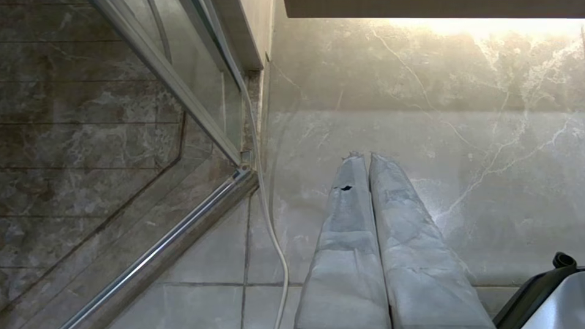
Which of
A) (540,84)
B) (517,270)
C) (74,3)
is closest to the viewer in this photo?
(517,270)

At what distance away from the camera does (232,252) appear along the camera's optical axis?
56.7 centimetres

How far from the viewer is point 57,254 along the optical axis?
1.895 feet

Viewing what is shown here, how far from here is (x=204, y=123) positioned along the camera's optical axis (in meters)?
0.42

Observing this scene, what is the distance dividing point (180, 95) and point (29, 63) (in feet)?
1.47

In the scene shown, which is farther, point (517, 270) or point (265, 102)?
point (265, 102)

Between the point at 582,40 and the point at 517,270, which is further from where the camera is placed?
the point at 582,40

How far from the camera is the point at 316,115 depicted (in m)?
0.61

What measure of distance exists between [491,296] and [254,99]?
0.43 metres

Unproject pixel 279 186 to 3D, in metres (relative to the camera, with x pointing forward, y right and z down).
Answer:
(0.587, -0.018, 0.033)

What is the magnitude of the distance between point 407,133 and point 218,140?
0.28m

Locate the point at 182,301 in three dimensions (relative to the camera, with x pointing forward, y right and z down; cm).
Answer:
(55.5, -15.0, 18.8)

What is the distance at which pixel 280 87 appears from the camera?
0.63m

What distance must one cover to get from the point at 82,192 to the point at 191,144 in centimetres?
16.5

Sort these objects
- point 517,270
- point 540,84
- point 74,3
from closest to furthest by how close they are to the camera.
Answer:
point 517,270 < point 540,84 < point 74,3

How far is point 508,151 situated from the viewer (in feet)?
1.83

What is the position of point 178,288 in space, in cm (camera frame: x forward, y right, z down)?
(56.0, -15.6, 17.1)

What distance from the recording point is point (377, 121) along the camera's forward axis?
0.60m

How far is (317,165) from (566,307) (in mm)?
359

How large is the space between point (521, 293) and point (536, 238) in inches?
7.85

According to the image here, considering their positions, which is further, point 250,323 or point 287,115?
point 287,115

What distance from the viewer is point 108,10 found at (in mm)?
264

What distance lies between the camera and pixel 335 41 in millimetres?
644
